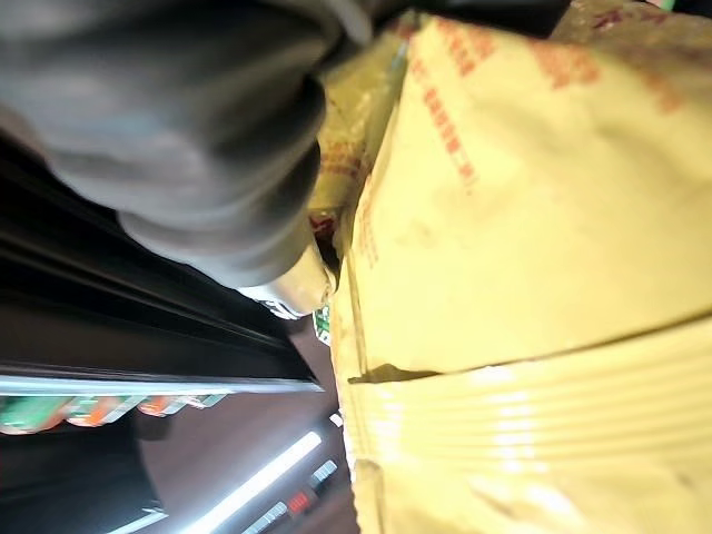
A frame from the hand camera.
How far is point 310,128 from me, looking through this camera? 7.3 cm.
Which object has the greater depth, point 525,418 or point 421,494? Point 421,494.
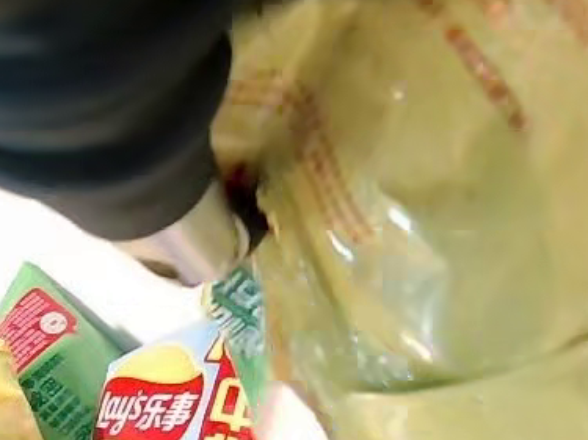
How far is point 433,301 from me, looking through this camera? 9.8 cm.
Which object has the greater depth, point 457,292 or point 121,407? Point 121,407.
